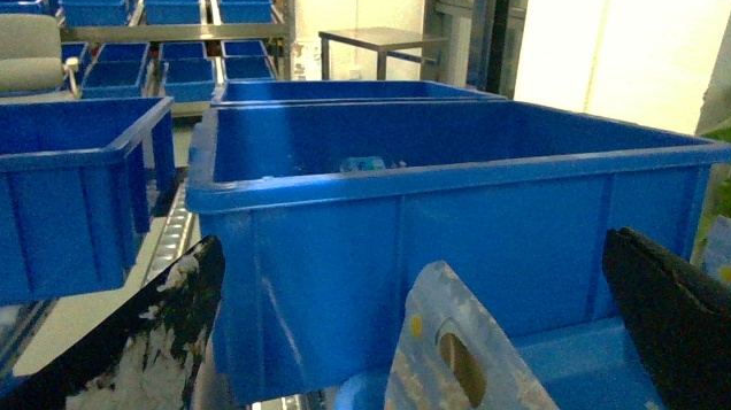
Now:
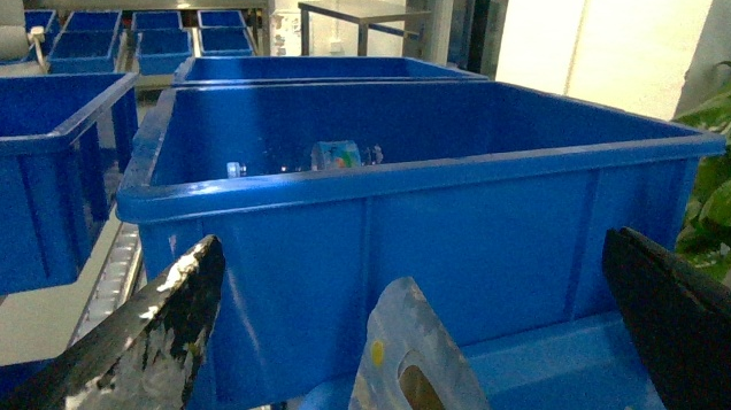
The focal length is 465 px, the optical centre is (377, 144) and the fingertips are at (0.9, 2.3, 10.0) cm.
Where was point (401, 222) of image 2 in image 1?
[430, 220]
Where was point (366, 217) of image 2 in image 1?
[399, 215]
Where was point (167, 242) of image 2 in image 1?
[226, 231]
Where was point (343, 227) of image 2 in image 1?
[379, 224]
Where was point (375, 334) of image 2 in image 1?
[413, 310]
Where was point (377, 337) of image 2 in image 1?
[415, 312]
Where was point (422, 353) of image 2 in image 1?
[457, 320]
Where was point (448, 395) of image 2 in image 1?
[481, 351]
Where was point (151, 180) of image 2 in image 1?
[213, 178]
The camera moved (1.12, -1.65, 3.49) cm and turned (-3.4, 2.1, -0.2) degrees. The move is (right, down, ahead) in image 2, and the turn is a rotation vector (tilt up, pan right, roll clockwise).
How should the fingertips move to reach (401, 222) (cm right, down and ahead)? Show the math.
In image 1: (430, 220)
Lens distortion: small
Corrected for the turn = (430, 220) rotated by (3.4, -2.1, 0.2) degrees = (412, 192)
Disparity in y = 192 - 222 = -30 px
Pixels from centre = 192 - 144 = 48 px
Depth = (focal length * move down - pixels from centre * move ahead) / disparity = (465 * (-1.65) - 48 * 3.49) / (-30) = (-767.25 - 167.52) / (-30) = -934.77 / (-30) = 31.2 cm
Right of the camera = (x - centre x) * depth / focal length = (401 - 377) * 31.2 / 465 = 1.6 cm
Down from the camera = (y - centre y) * depth / focal length = (222 - 144) * 31.2 / 465 = 5.2 cm
Offset = (right, down, depth) - fingertips = (1.6, 5.2, 31.2) - (0.9, 2.3, 10.0) = (0.7, 2.9, 21.2) cm
Is that point where the fingertips would close? no
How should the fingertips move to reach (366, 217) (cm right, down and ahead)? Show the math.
In image 1: (399, 215)
Lens distortion: small
Corrected for the turn = (399, 215) rotated by (3.4, -2.1, 0.2) degrees = (382, 187)
Disparity in y = 187 - 217 = -30 px
Pixels from centre = 187 - 144 = 43 px
Depth = (focal length * move down - pixels from centre * move ahead) / disparity = (465 * (-1.65) - 43 * 3.49) / (-30) = (-767.25 - 150.07) / (-30) = -917.32 / (-30) = 30.6 cm
Right of the camera = (x - centre x) * depth / focal length = (366 - 377) * 30.6 / 465 = -0.7 cm
Down from the camera = (y - centre y) * depth / focal length = (217 - 144) * 30.6 / 465 = 4.8 cm
Offset = (right, down, depth) - fingertips = (-0.7, 4.8, 30.6) - (0.9, 2.3, 10.0) = (-1.6, 2.5, 20.6) cm
Is that point where the fingertips would close? no
